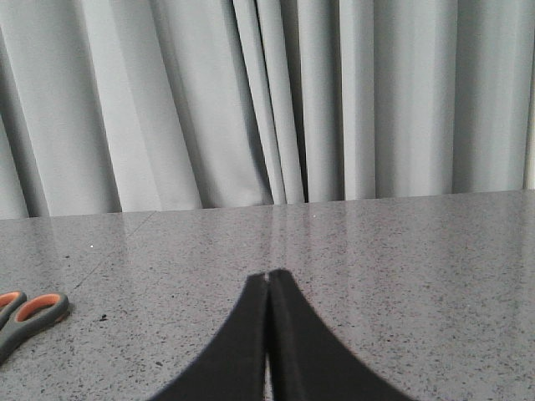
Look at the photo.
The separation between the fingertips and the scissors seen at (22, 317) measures 32 cm.
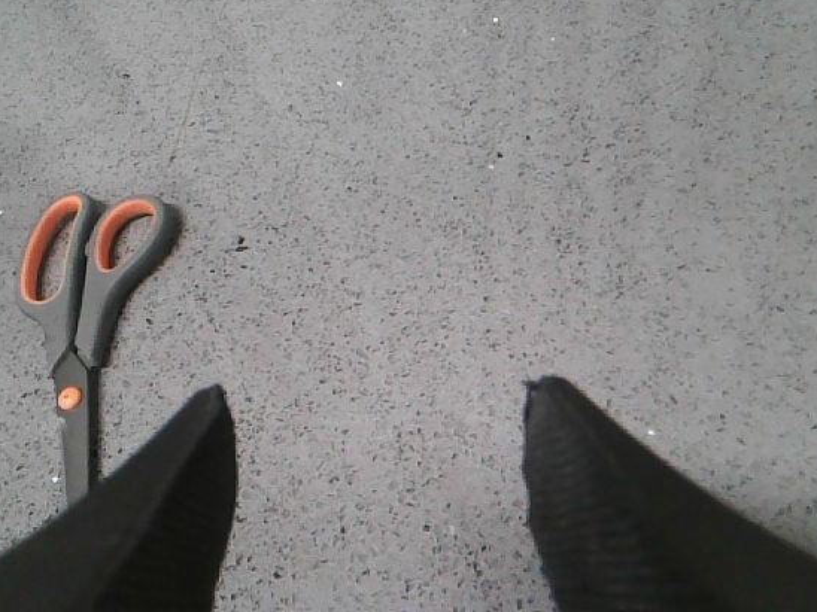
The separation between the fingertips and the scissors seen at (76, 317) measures 27 cm.
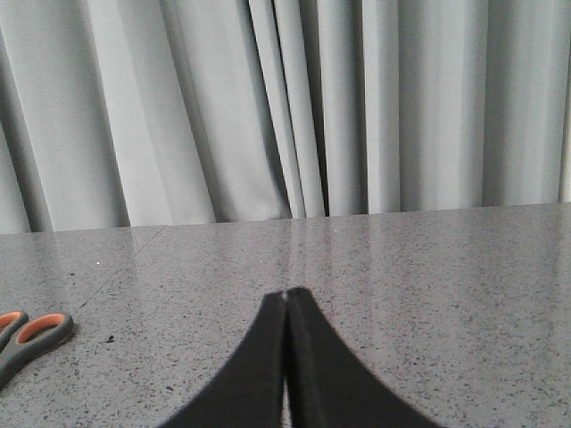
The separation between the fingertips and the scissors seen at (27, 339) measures 33 cm.
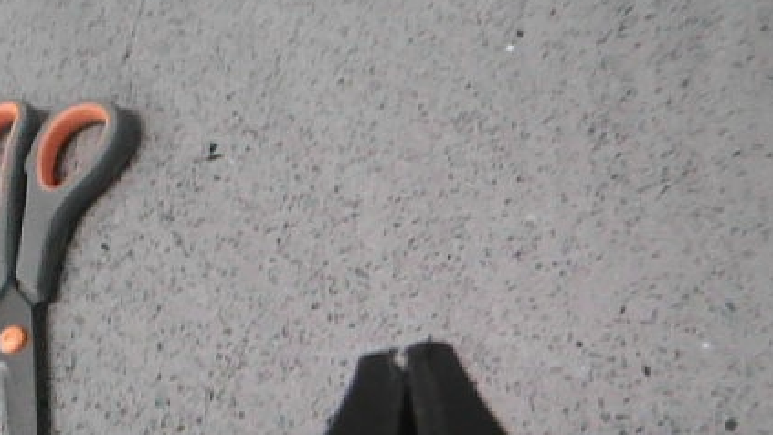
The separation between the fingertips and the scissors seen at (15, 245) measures 27 cm.
